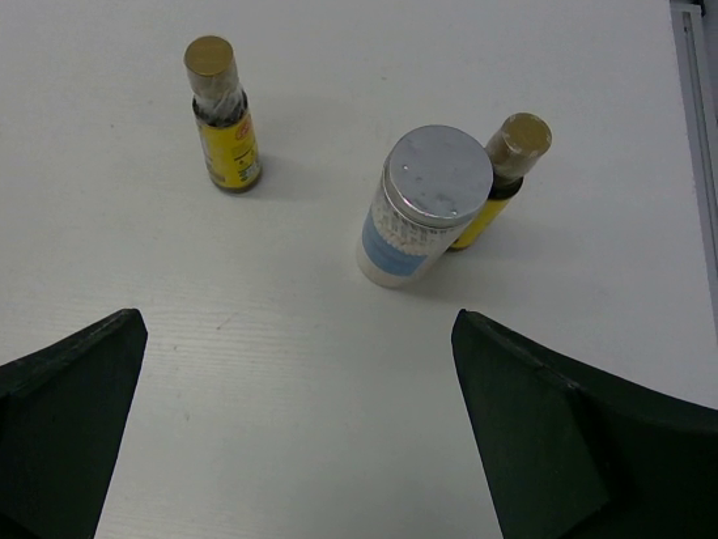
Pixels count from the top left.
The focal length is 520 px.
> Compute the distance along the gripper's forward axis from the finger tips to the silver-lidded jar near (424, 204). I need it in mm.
113 mm
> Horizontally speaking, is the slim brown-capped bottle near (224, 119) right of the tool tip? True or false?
false
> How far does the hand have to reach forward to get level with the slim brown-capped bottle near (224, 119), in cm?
19.4 cm
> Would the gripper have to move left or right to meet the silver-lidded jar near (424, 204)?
right
